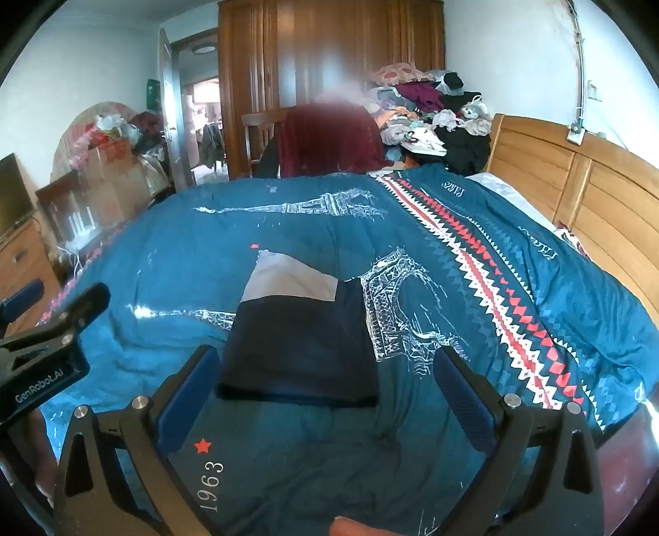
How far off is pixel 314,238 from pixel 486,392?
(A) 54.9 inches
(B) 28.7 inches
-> (B) 28.7 inches
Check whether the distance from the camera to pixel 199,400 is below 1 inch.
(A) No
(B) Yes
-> (A) No
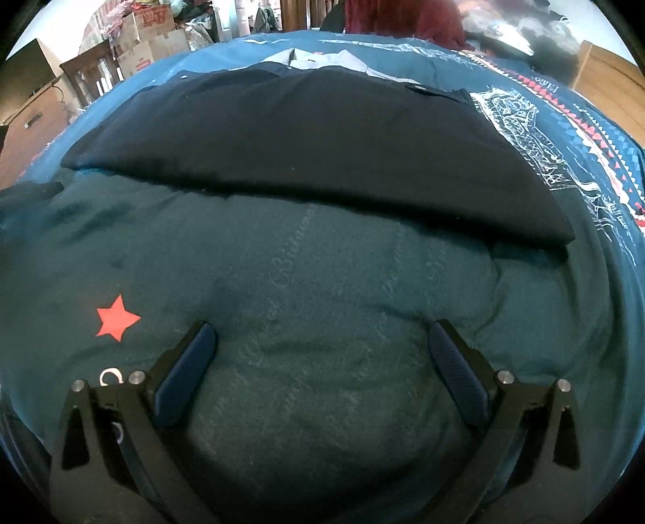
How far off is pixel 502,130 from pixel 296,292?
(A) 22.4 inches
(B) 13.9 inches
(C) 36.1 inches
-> (B) 13.9 inches
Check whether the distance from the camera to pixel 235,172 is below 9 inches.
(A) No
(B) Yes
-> (B) Yes
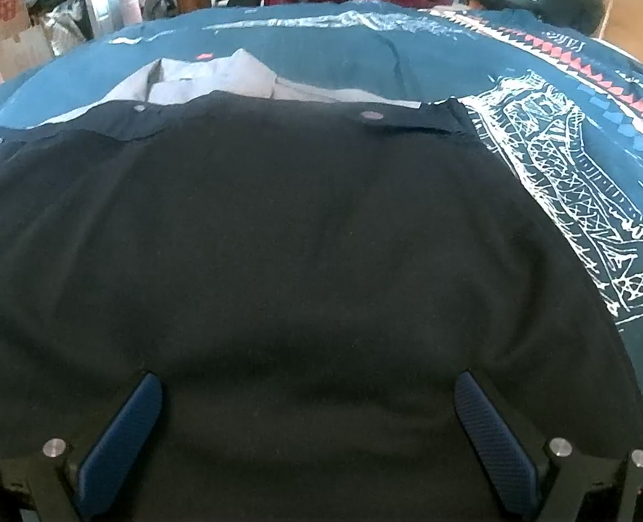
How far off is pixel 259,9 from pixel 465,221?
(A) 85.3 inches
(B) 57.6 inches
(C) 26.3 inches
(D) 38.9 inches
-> (D) 38.9 inches
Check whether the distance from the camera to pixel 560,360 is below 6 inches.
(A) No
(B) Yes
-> (B) Yes
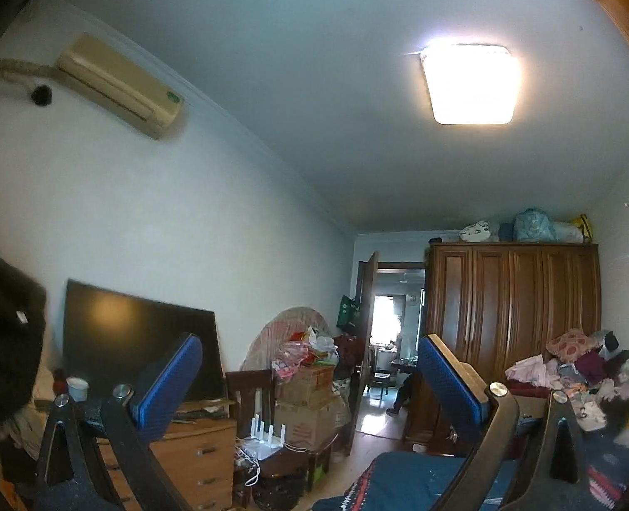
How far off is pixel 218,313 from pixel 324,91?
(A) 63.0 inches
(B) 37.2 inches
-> (A) 63.0 inches
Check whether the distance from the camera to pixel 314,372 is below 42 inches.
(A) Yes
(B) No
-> (B) No
